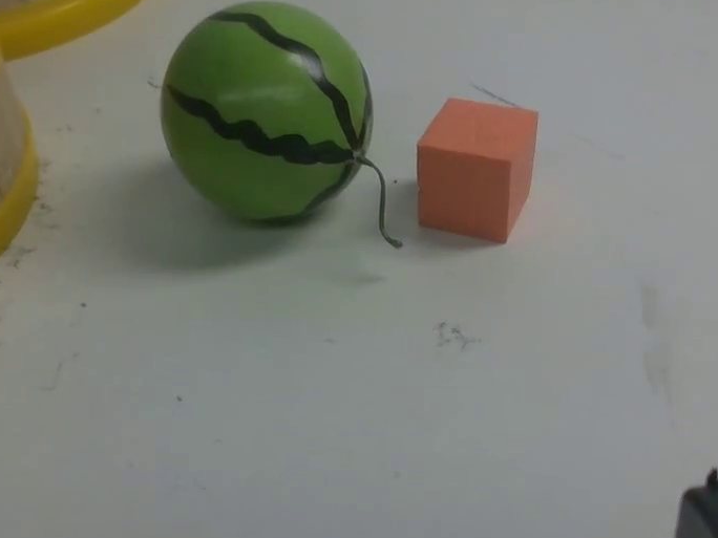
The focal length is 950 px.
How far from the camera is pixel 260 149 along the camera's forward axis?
0.337 m

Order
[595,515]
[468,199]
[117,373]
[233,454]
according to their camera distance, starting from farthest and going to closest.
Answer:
[468,199]
[117,373]
[233,454]
[595,515]

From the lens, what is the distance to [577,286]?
34.5cm

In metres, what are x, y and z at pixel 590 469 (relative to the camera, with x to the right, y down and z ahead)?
(0.070, 0.060, 0.284)

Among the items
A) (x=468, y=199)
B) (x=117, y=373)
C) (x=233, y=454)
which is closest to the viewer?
(x=233, y=454)

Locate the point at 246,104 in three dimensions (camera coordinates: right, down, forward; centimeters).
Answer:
(-3.9, -5.7, 33.2)

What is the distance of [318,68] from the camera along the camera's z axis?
1.106 ft

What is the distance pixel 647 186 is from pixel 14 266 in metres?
0.253

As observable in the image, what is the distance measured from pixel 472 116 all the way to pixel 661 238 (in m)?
0.085

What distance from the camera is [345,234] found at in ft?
1.232

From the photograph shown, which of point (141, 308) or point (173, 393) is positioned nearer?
point (173, 393)

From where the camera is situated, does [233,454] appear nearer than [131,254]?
Yes

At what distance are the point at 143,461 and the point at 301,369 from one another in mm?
61

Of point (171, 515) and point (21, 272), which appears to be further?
point (21, 272)

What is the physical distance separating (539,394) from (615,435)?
28 millimetres

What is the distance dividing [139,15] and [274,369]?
11.23 inches

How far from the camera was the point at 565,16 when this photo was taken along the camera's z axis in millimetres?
501

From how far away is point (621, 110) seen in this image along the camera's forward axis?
429 millimetres

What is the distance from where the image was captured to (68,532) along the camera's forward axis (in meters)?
0.278

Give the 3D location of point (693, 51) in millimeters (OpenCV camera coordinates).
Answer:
(160, -104, 465)

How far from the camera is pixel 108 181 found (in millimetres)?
412

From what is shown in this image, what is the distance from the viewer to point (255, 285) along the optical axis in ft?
1.167

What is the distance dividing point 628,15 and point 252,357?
0.291 metres
